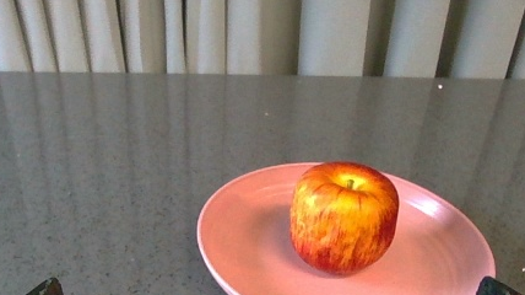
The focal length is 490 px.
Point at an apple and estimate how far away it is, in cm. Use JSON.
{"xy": [344, 216], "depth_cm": 29.1}
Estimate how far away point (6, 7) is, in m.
0.668
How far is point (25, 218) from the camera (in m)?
0.391
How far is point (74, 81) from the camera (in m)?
0.688
